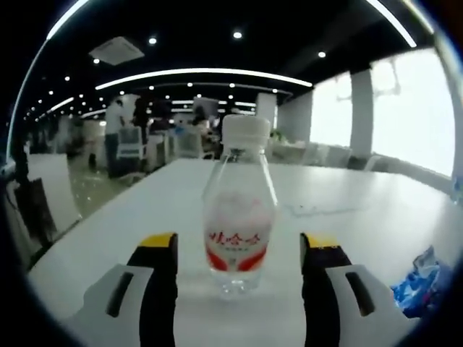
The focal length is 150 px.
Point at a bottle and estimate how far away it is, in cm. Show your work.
Pixel: (239, 195)
Edge pixels: (204, 207), (276, 205)
Span in the image = sqrt((276 - 204)^2 + (207 - 205)^2) = 72 px
True span: about 4.8 cm
Depth = focal length * true span / span in the image = 150 * 4.8 / 72 = 10.0 cm
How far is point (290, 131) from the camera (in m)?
5.363
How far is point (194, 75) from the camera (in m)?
4.082
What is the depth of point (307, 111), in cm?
426.0
